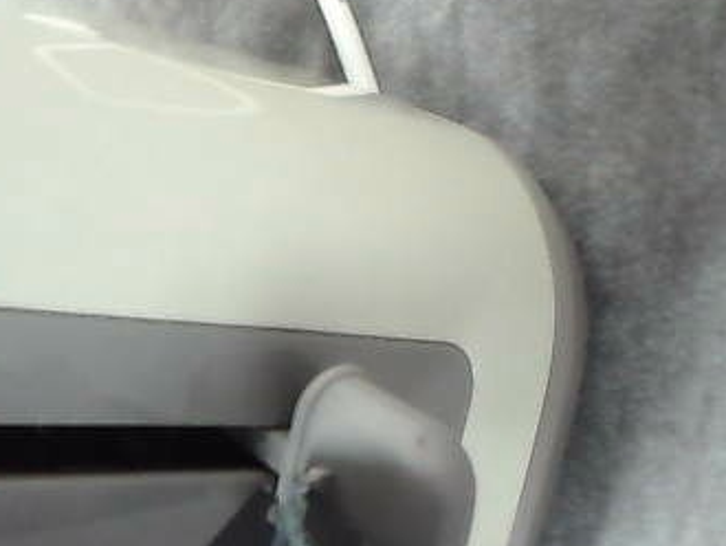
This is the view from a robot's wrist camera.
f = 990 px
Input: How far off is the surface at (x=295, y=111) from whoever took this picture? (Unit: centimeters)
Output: Its depth is about 15.9 centimeters.
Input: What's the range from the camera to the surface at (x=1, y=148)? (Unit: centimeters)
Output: Close to 11.8 centimeters.
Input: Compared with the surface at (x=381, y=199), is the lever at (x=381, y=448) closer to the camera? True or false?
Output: True
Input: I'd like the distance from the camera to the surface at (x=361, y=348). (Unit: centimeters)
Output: 14.7 centimeters or so.
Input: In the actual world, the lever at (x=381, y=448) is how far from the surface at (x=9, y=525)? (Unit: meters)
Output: That's roughly 0.050 meters.
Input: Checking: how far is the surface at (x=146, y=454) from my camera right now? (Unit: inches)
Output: That's 5.2 inches.
